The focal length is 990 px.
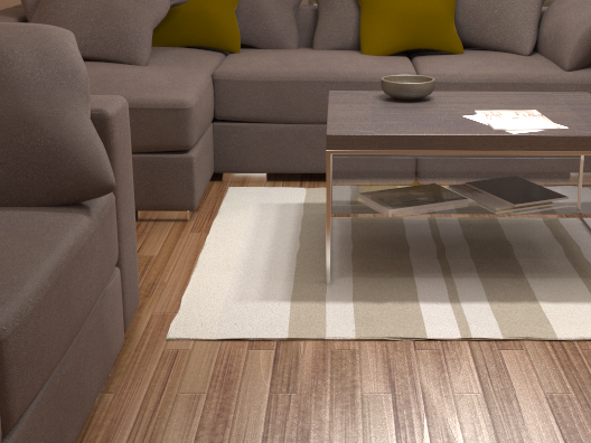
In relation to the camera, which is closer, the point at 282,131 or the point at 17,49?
the point at 17,49

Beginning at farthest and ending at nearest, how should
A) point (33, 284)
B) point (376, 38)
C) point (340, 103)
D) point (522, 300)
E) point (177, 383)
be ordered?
point (376, 38) → point (340, 103) → point (522, 300) → point (177, 383) → point (33, 284)

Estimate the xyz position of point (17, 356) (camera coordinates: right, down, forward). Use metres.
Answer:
(-0.55, 0.26, 2.00)

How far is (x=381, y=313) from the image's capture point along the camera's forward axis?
130 inches

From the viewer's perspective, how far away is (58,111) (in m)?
2.67

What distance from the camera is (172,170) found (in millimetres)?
4244

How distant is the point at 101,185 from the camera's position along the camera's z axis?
262 centimetres

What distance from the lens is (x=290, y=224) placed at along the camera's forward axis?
4254 mm

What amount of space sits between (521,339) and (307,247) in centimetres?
111

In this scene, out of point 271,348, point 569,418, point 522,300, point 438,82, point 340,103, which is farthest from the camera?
point 438,82

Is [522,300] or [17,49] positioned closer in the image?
[17,49]

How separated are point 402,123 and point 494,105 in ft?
1.71

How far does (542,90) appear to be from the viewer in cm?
470

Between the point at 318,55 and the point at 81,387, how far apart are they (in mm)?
2922

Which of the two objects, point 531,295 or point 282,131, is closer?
point 531,295

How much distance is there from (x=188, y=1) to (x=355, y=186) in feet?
6.64

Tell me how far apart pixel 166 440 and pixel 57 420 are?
361 mm

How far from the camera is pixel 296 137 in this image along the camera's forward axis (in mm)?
4837

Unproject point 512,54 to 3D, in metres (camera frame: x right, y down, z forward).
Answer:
(1.13, -0.87, 5.09)

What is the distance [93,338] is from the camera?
2.62m

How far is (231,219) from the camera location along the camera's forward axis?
431cm

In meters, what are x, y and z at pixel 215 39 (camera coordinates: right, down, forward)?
(-0.43, -0.98, 5.37)

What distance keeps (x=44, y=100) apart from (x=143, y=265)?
4.10 ft
